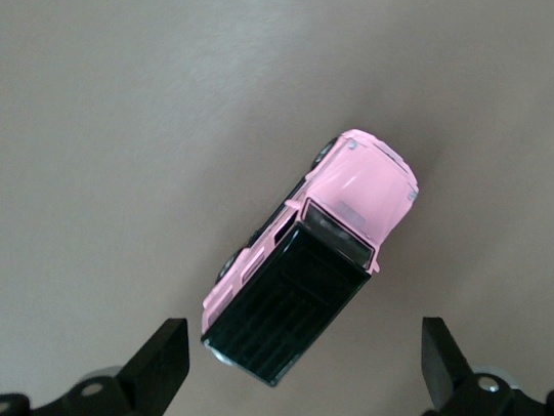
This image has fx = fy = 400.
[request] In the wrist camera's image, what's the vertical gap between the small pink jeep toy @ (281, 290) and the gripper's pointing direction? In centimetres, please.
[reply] 1.0 cm up.
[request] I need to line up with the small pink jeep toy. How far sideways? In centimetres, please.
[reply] 1.2 cm to the left.
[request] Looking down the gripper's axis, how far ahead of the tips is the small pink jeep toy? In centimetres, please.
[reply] 1.2 cm.
